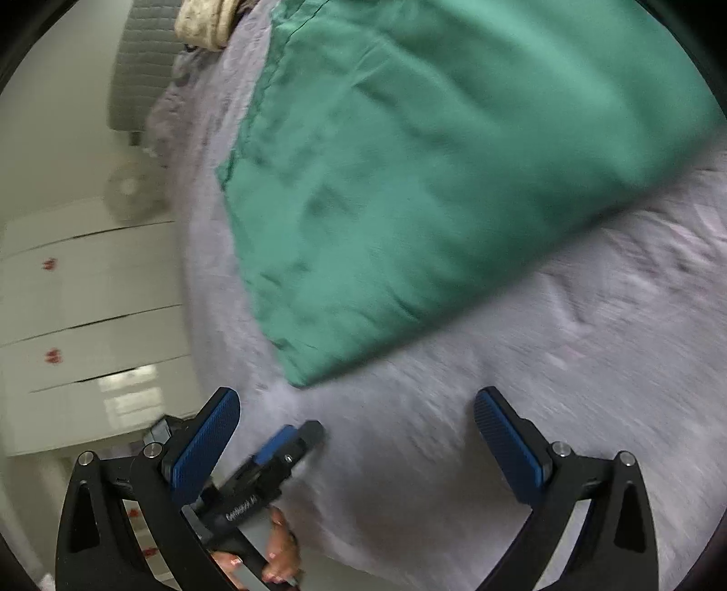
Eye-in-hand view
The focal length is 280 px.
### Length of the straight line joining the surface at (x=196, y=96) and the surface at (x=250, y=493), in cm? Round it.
99 cm

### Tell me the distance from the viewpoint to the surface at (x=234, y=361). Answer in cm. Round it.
42 cm

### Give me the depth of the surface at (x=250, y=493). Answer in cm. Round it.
16 cm

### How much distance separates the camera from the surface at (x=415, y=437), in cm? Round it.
14 cm

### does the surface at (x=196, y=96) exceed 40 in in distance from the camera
nope

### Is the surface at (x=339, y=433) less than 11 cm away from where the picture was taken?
nope

